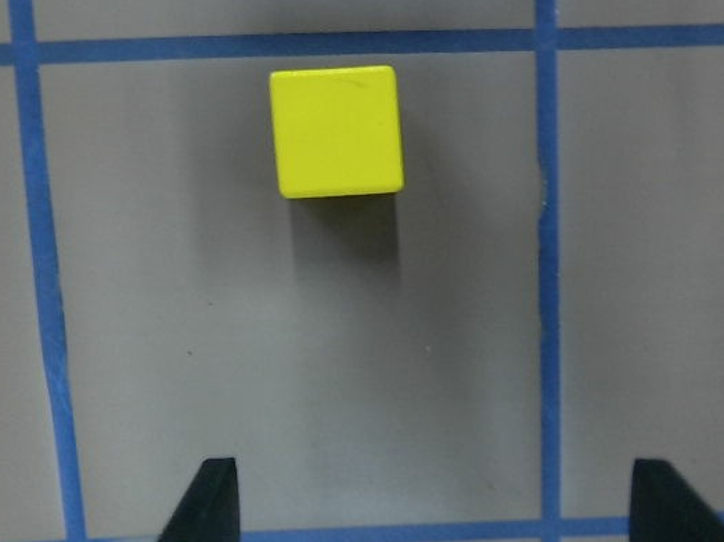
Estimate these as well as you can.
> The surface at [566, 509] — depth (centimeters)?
33.5 centimeters.
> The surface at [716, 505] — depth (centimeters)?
33.5 centimeters.
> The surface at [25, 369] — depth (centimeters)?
32.0 centimeters.
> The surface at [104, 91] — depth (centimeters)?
30.1 centimeters.
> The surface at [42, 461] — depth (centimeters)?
32.7 centimeters.
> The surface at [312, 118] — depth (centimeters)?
25.4 centimeters.
